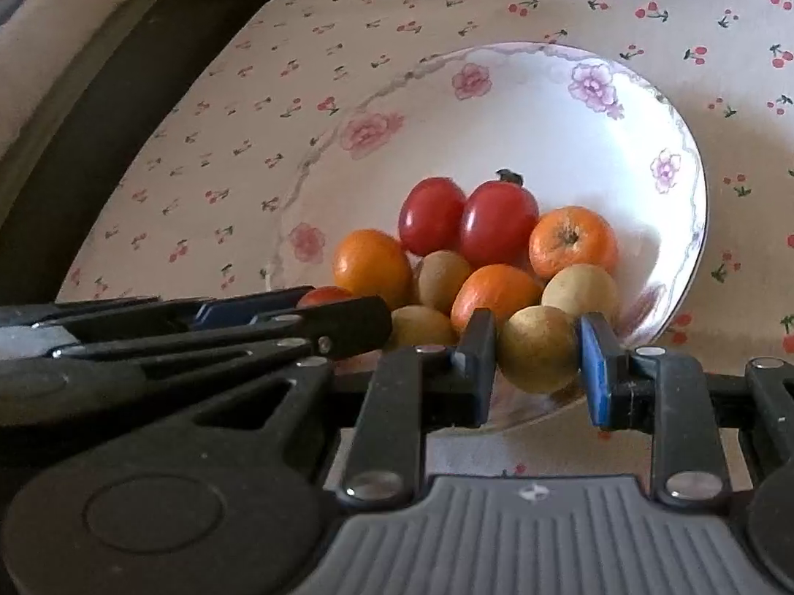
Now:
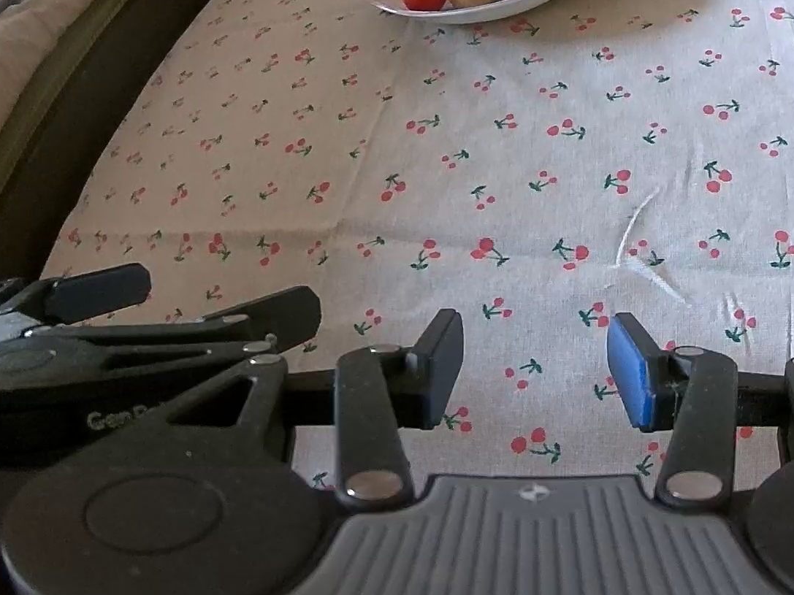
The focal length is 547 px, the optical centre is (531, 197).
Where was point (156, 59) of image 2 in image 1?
[85, 226]
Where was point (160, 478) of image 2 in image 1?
on the gripper
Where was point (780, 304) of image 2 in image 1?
out of view
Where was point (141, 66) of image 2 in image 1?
[67, 237]
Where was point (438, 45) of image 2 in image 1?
hidden
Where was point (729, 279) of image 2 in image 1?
out of view
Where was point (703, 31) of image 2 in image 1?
out of view
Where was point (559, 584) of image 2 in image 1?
on the gripper
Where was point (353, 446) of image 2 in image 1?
on the gripper
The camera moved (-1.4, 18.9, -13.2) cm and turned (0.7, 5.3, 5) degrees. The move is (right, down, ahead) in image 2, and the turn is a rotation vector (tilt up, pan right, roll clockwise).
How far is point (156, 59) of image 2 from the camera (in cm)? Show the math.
Match in image 1: (85, 226)
Lens distortion: too large to triangulate
Depth ≈ 41.6 cm
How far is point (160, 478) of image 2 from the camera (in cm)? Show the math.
Match in image 1: it moves with the camera, so can't triangulate
Depth ≈ 4.8 cm
